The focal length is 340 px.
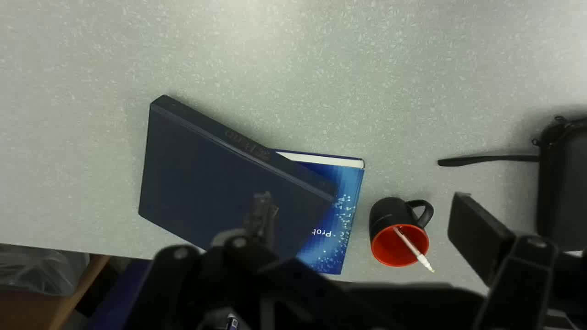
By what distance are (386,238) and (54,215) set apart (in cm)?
64.2

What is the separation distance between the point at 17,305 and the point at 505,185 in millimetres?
1726

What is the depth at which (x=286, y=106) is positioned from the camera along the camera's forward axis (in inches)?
20.42

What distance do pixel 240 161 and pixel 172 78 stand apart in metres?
0.167

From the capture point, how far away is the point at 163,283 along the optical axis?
0.094 m

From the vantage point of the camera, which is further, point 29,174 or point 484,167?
point 29,174

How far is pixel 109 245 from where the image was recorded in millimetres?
696

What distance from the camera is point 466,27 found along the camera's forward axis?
44.7 cm

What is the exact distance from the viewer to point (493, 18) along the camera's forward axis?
44.0cm

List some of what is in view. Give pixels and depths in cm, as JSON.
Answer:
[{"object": "mug", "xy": [386, 218], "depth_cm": 53.5}, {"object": "pen", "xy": [415, 250], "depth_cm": 54.1}]

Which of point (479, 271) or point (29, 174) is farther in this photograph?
point (29, 174)

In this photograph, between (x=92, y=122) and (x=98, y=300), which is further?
(x=98, y=300)

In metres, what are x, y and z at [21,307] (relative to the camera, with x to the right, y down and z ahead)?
(-1.083, 0.560, 1.333)

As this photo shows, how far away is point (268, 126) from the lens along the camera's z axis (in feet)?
1.768

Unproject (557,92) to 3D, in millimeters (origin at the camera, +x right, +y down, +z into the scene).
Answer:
(376, -106, 482)

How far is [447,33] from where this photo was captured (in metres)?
0.452

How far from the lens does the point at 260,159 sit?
48.0 cm

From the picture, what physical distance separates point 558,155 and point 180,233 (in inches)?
24.59
